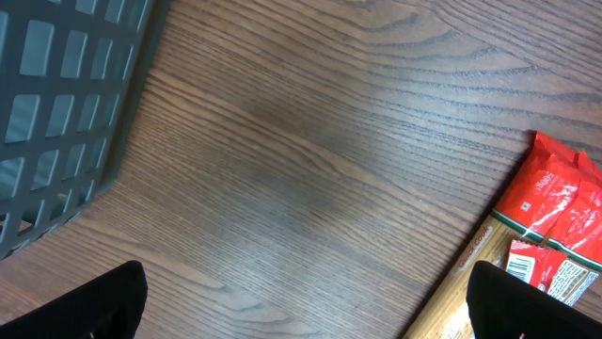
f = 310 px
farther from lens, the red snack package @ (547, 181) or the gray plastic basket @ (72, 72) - The red snack package
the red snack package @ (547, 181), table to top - 32 mm
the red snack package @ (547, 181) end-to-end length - 69 mm
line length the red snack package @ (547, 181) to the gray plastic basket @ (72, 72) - 314 mm
